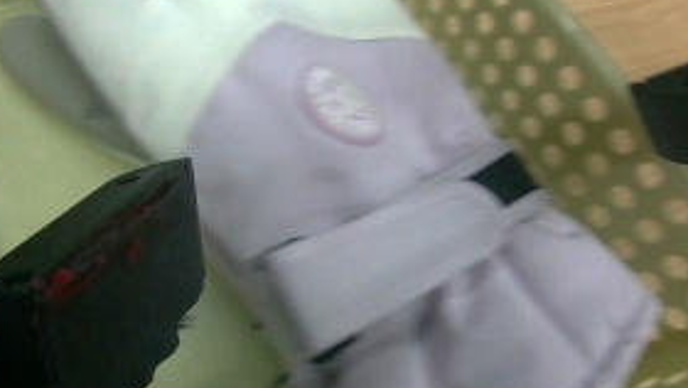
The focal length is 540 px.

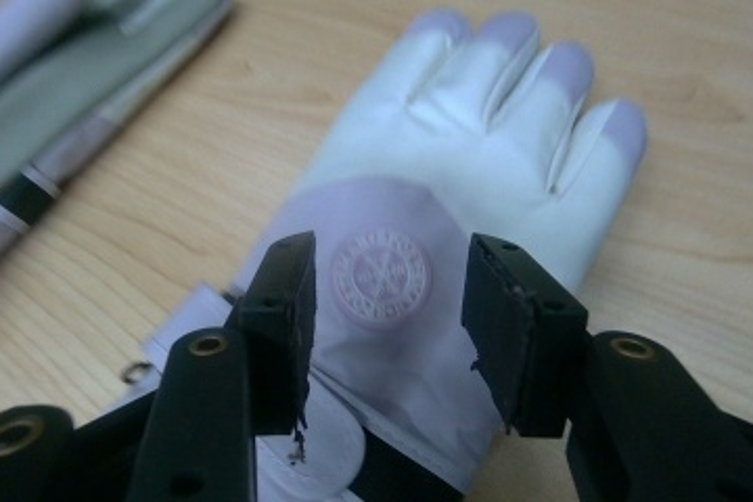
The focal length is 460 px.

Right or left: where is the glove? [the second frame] left
